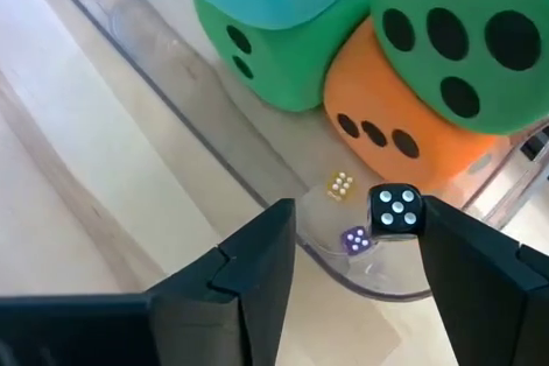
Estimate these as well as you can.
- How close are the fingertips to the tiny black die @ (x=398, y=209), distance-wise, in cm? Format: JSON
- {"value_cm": 1.1}
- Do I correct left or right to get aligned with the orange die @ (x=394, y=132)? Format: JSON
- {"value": "right"}
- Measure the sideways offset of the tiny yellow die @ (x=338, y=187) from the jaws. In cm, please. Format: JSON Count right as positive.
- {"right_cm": -0.4}
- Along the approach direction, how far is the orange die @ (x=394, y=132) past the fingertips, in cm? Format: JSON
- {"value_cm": 7.3}
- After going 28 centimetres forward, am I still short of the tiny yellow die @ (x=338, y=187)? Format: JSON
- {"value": false}
